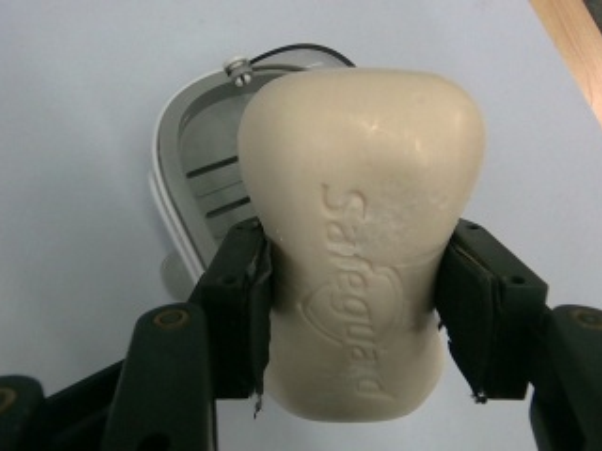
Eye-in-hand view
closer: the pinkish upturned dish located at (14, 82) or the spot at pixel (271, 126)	Not in this picture.
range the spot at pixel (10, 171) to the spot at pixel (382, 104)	6.7 inches.
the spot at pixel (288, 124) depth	3.0 inches.
